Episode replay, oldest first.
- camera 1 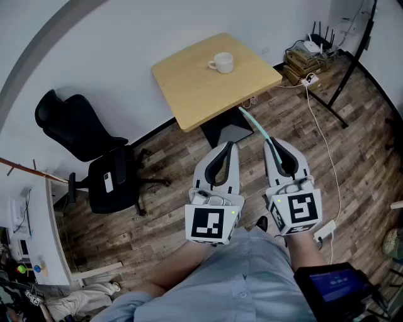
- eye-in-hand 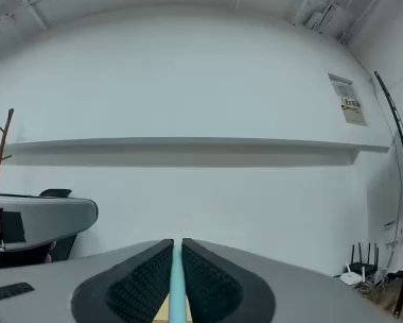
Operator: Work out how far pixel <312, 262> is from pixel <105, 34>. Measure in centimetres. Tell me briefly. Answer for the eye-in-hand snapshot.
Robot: A string stretched from pixel <312, 262> to pixel <105, 34> would measure 271.6 cm.
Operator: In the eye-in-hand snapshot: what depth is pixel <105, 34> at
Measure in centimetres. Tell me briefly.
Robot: The estimated depth of pixel <105, 34> from the camera is 111.5 cm.
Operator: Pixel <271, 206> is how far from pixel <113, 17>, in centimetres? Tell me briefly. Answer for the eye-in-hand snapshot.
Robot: Pixel <113, 17> and pixel <271, 206> sit about 234.1 cm from each other.
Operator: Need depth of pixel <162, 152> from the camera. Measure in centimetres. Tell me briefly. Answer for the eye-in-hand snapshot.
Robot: The distance from the camera to pixel <162, 152> is 110.5 cm.
